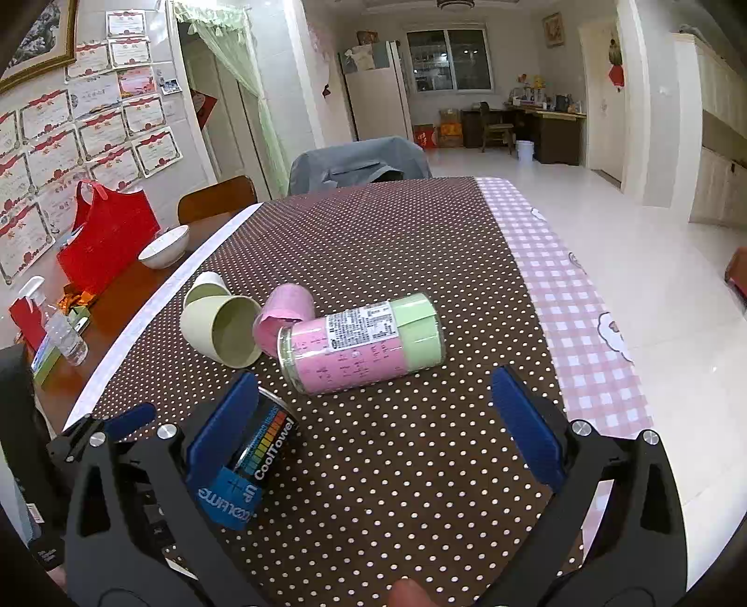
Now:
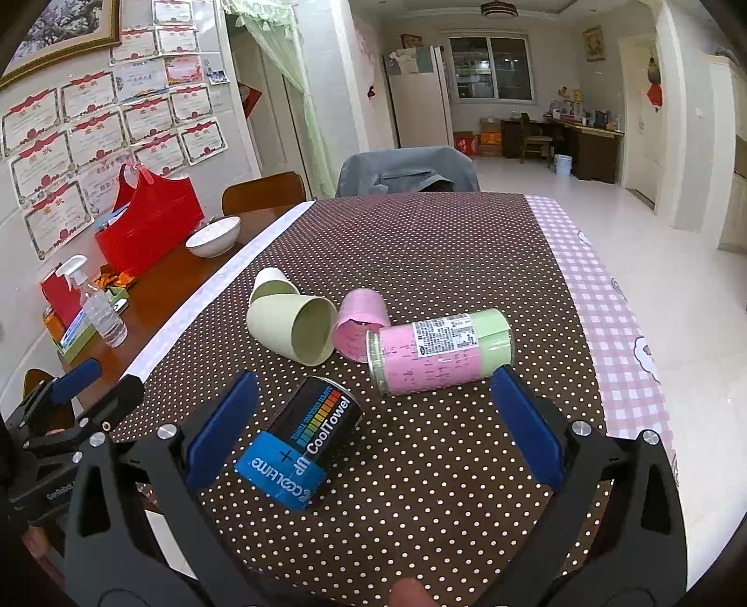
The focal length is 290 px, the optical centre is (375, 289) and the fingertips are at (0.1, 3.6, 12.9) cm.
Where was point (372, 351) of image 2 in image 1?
[283, 349]
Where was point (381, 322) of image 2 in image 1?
[301, 317]
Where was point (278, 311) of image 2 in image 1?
[203, 314]
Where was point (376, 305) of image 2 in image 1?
[299, 300]
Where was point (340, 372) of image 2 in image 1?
[269, 373]
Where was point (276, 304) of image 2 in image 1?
[202, 307]
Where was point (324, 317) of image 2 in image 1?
[250, 317]
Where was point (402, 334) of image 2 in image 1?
[314, 327]
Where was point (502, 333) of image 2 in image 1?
[425, 320]
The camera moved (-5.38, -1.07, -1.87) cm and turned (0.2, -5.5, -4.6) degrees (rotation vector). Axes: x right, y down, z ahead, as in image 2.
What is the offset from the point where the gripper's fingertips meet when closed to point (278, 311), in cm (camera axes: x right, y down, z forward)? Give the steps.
In image 1: (203, 314)
Lens distortion: too large to triangulate
Depth by eye ≈ 30.2 cm
Right of the camera ≈ -10.5 cm
Down from the camera ≈ 2.4 cm
Offset = (right, down, depth) − fingertips = (-10.5, 2.4, 30.2) − (0.1, 3.6, 12.9) = (-10.6, -1.2, 17.3) cm
Would the fingertips close on that exact spot? no
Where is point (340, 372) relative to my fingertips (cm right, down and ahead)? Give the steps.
In image 1: (269, 373)
Lens distortion: too large to triangulate
Depth by eye ≈ 31.4 cm
Right of the camera ≈ -3.9 cm
Down from the camera ≈ 9.3 cm
Offset = (right, down, depth) − fingertips = (-3.9, 9.3, 31.4) − (0.1, 3.6, 12.9) = (-4.0, 5.7, 18.5) cm
Would the fingertips close on that exact spot? no
